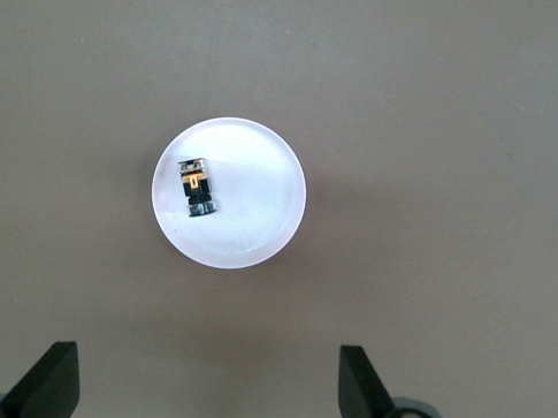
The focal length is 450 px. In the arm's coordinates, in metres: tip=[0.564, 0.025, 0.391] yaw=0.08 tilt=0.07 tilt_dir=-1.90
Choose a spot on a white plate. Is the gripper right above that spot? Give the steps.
White plate: pixel (253, 169)
Going straight down, the gripper lands at: (238, 187)
Error right in the picture ≈ 0.019 m
Error up in the picture ≈ 0.022 m
Picture right, in the arm's axes = (cos(yaw), sin(yaw)) = (cos(0.08), sin(0.08)) = (0.997, 0.080)
Picture up, in the arm's axes = (-sin(yaw), cos(yaw)) = (-0.080, 0.997)
Move = error right × picture right + error up × picture up = 0.019 × (0.997, 0.080) + 0.022 × (-0.080, 0.997) = (0.017, 0.023) m
Target = tip + move = (0.564, 0.025) + (0.017, 0.023) = (0.581, 0.048) m
Length of the move = √(0.017² + 0.023²) = 0.029 m
Lined up (within 0.02 m)? 0.029 ≥ 0.02, so no
